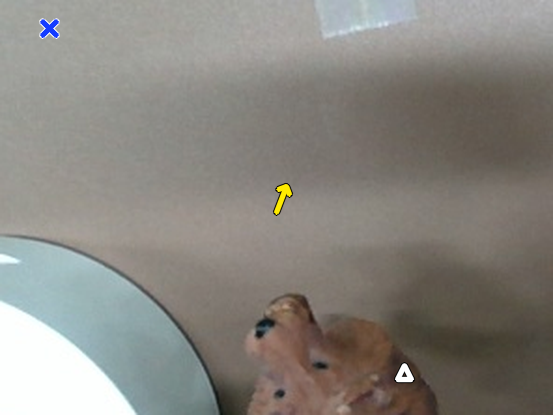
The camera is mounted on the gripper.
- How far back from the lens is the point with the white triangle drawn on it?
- Its depth is about 5.5 in.
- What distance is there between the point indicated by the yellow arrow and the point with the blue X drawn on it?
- Best guess: 2.8 in.
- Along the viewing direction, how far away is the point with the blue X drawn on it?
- Looks like 7.8 in.
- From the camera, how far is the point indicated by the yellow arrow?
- Estimated at 7.5 in.
